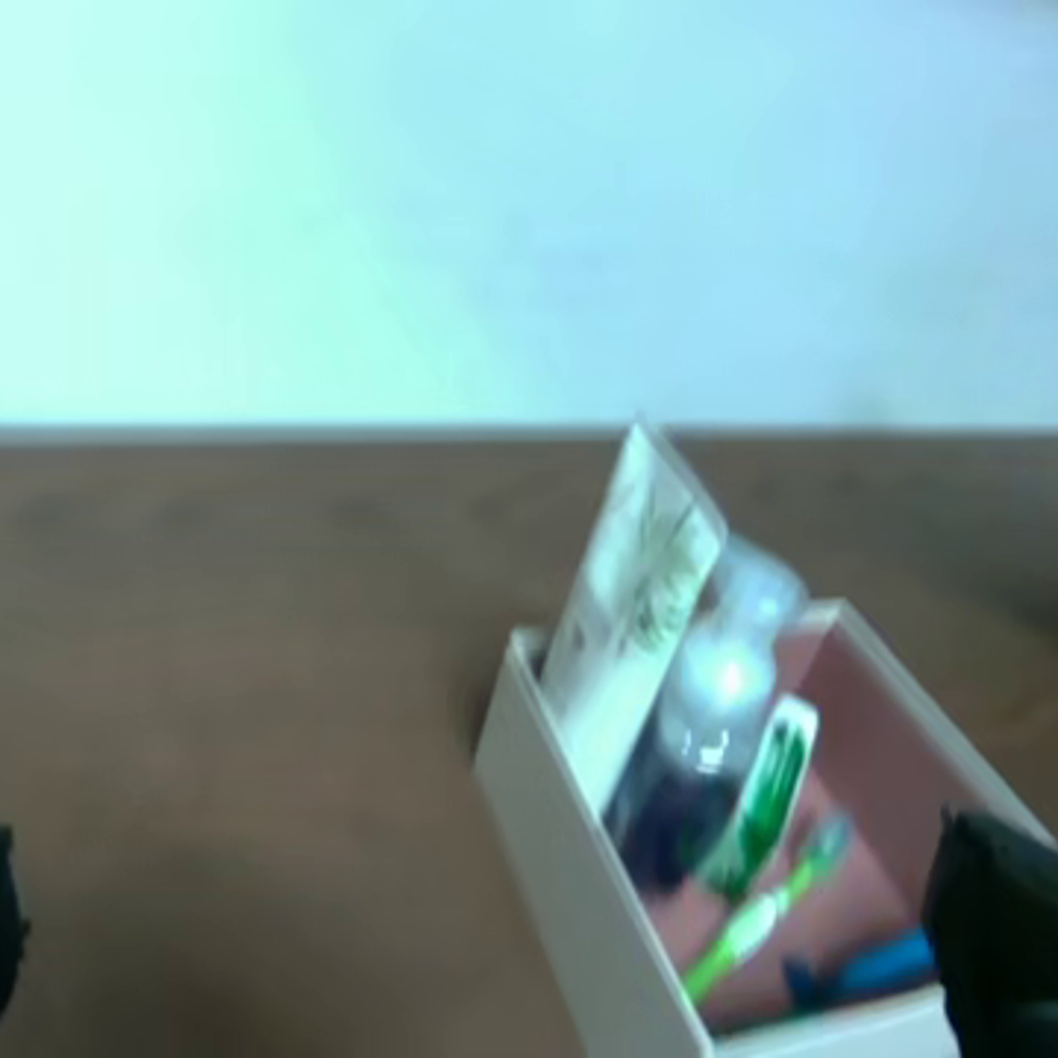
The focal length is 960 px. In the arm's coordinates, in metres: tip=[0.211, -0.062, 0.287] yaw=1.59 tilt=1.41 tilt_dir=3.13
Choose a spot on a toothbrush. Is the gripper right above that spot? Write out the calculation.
Toothbrush: pixel (821, 853)
Spot straight below the gripper: below the image
Error right in the image ≈ 0.233 m
Error up in the image ≈ 0.231 m
Image right, in the arm's axes = (cos(yaw), sin(yaw)) = (cos(1.59), sin(1.59)) = (-0.019, 1.000)
Image up, in the arm's axes = (-sin(yaw), cos(yaw)) = (-1.000, -0.019)
Move = error right · image right + error up · image up = 0.233 · (-0.019, 1.000) + 0.231 · (-1.000, -0.019) = (-0.235, 0.229) m
Target = tip + move = (0.211, -0.062) + (-0.235, 0.229) = (-0.024, 0.167) m
Distance to move = √((-0.235)² + 0.229²) = 0.328 m
Lined up (within 0.02 m)? 0.328 ≥ 0.02, so no
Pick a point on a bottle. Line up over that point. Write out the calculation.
Bottle: pixel (697, 747)
Spot straight below the gripper: below the image
Error right in the image ≈ 0.136 m
Error up in the image ≈ 0.207 m
Image right, in the arm's axes = (cos(yaw), sin(yaw)) = (cos(1.59), sin(1.59)) = (-0.019, 1.000)
Image up, in the arm's axes = (-sin(yaw), cos(yaw)) = (-1.000, -0.019)
Move = error right · image right + error up · image up = 0.136 · (-0.019, 1.000) + 0.207 · (-1.000, -0.019) = (-0.210, 0.132) m
Target = tip + move = (0.211, -0.062) + (-0.210, 0.132) = (0.001, 0.070) m
Distance to move = √((-0.210)² + 0.132²) = 0.248 m
Already lined up (within 0.02 m)? 0.248 ≥ 0.02, so no
